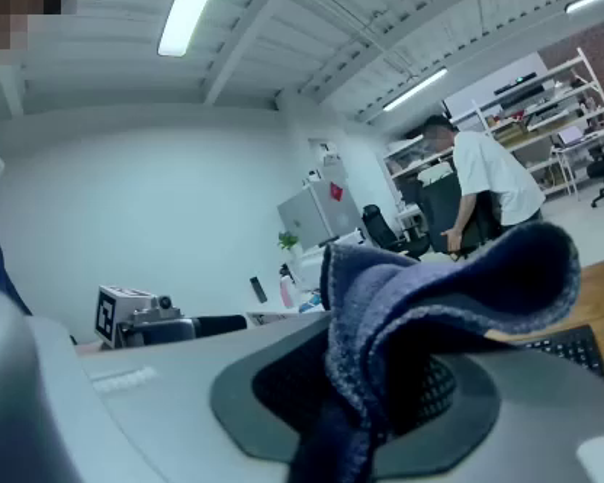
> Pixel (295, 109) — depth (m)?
2.37 meters
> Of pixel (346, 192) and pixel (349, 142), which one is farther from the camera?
pixel (349, 142)
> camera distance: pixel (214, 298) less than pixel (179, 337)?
no
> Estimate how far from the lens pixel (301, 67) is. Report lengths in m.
2.06 meters
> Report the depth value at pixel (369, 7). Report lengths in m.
1.30 meters
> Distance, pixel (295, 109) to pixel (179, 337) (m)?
2.72 meters
